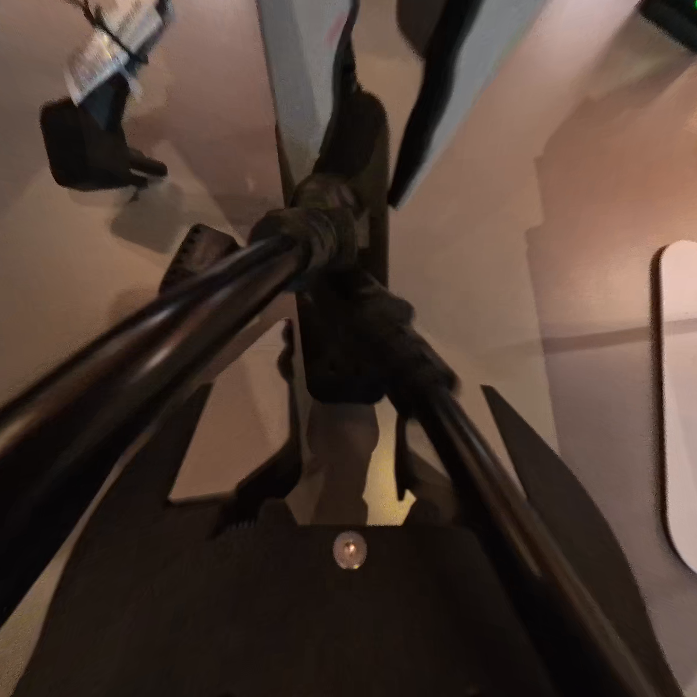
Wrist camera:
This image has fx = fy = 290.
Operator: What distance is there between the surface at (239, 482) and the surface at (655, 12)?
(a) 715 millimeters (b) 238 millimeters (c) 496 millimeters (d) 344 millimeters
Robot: c
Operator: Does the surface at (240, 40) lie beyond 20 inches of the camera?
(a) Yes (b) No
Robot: b
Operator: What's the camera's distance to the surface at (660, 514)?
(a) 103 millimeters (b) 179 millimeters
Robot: b
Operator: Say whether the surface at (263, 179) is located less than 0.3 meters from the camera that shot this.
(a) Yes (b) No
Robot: a
